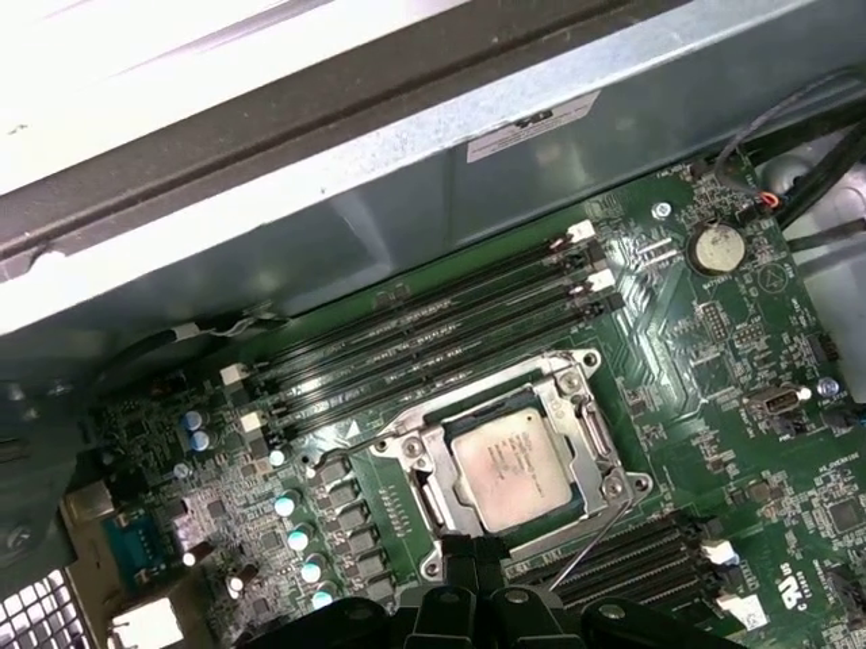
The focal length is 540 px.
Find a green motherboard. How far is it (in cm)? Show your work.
Location: (251, 460)
Edge pixels: (100, 406), (851, 406)
Size in the image = 851 - 100 = 751 px
True size ≈ 31.7 cm
Distance = focal length · true size / size in the image = 540 · 31.7 / 751 = 22.8 cm
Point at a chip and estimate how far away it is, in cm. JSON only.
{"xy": [846, 514], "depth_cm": 22.0}
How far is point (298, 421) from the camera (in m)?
0.22
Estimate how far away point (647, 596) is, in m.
0.21
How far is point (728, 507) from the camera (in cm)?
22.2
